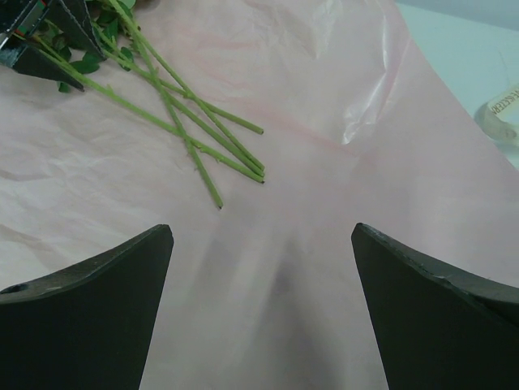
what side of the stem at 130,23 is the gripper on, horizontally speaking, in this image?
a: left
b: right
b
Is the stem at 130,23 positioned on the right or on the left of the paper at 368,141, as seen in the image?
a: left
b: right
a
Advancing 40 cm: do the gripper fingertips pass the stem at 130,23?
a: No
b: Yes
b
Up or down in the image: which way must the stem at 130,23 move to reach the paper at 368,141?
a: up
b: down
b
